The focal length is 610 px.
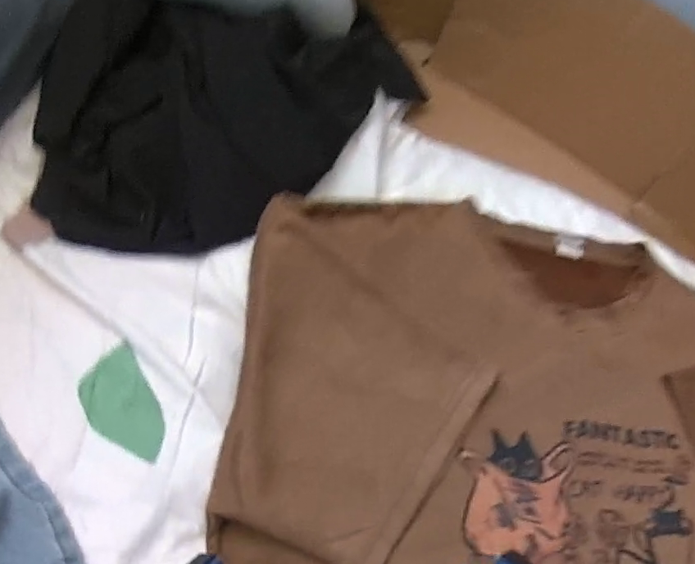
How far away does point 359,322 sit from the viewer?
0.414 m

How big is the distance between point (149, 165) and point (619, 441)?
0.398 meters

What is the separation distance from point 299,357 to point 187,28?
0.266m

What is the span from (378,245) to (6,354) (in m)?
0.274

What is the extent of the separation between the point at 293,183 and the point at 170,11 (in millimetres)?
176

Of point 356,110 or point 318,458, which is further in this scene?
point 356,110

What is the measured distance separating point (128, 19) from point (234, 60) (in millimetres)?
98

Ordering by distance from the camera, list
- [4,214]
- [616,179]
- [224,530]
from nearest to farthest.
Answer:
1. [224,530]
2. [4,214]
3. [616,179]

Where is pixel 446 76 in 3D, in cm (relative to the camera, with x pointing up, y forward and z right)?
(24.3, 67.3, 11.1)

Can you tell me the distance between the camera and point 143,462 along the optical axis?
1.070 feet

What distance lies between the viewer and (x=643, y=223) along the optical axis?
0.611 metres

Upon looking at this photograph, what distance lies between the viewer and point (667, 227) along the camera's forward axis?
2.027 feet

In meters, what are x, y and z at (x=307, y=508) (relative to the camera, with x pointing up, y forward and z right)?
(-0.130, 0.333, -0.023)

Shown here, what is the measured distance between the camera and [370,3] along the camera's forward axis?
64.5 cm

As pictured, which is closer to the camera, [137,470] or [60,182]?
[137,470]

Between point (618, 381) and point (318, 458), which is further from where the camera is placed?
point (618, 381)

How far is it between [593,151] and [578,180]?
0.139 feet

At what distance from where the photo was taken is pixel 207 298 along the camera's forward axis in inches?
15.66

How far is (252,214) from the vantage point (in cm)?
42.5

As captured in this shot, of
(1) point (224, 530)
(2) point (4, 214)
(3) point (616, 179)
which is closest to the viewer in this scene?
(1) point (224, 530)

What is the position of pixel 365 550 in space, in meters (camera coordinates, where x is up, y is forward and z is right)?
(-0.155, 0.328, 0.010)

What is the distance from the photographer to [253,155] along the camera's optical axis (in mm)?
424

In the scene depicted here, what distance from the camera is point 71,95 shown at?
0.401m
